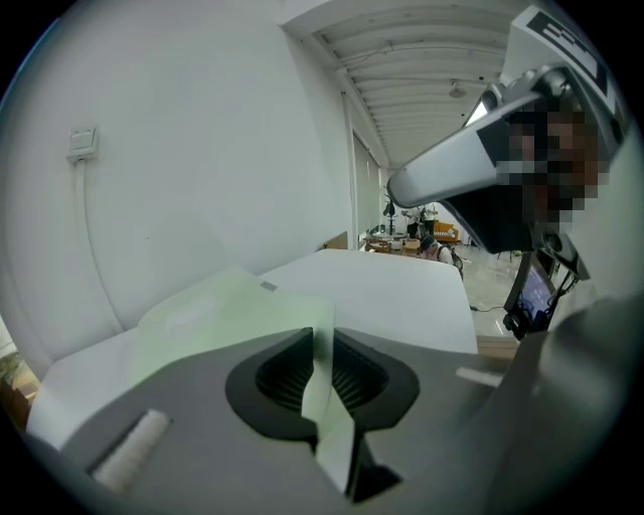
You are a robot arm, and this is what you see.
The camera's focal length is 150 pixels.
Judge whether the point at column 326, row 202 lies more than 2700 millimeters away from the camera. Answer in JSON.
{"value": false}
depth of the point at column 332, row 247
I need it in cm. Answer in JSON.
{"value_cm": 114.7}
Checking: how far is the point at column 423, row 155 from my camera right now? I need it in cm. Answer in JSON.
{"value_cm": 7.2}
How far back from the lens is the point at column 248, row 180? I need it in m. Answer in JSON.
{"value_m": 0.535}
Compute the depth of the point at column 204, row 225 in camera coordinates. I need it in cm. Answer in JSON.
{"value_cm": 42.1}
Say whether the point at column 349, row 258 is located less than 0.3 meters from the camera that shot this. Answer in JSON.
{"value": false}
